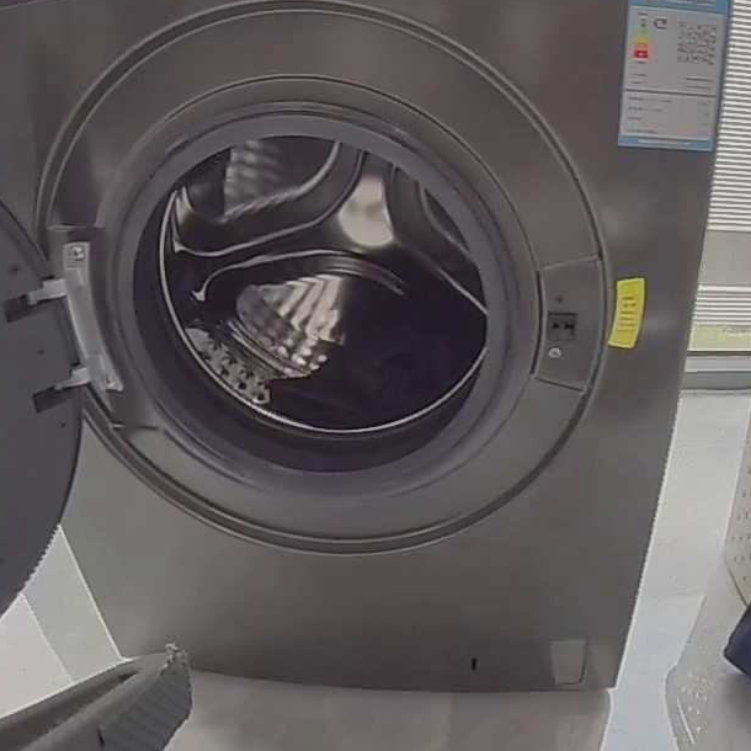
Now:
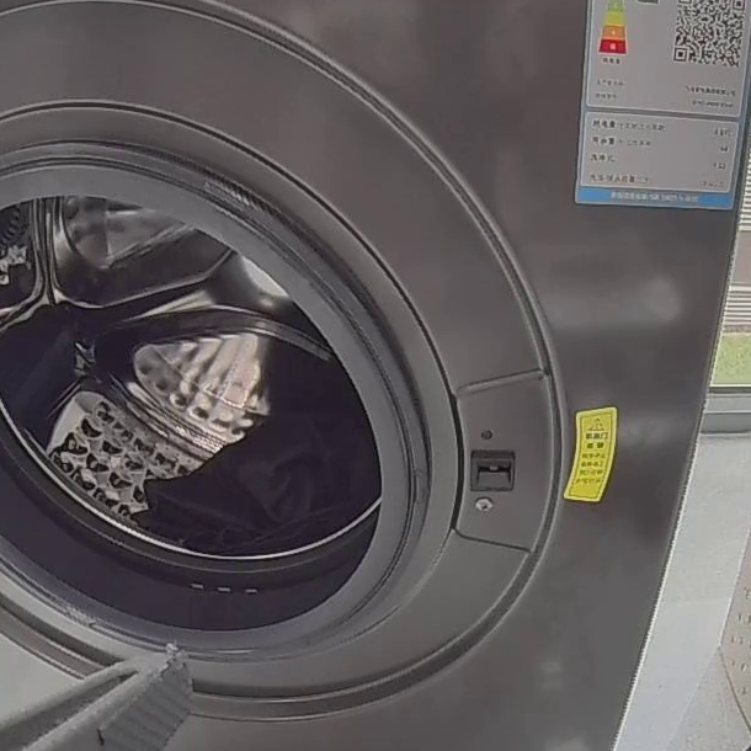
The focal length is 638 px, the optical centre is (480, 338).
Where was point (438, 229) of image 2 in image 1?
[534, 162]
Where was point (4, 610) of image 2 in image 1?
[156, 474]
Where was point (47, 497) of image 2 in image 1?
[202, 383]
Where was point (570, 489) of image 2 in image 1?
[613, 338]
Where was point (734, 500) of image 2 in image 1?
[732, 437]
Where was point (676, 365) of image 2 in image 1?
[678, 268]
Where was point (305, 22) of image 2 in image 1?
[462, 35]
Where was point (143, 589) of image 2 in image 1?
[276, 451]
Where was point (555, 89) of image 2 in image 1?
[607, 78]
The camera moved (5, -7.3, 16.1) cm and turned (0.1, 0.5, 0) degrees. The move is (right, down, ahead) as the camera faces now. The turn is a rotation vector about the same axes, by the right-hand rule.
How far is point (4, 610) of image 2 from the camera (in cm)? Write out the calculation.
Same point in image 1: (156, 474)
Lens distortion: too large to triangulate
Depth: about 37.9 cm
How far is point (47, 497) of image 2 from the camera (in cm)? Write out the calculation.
Same point in image 1: (202, 383)
Lens distortion: too large to triangulate
Depth: about 40.0 cm
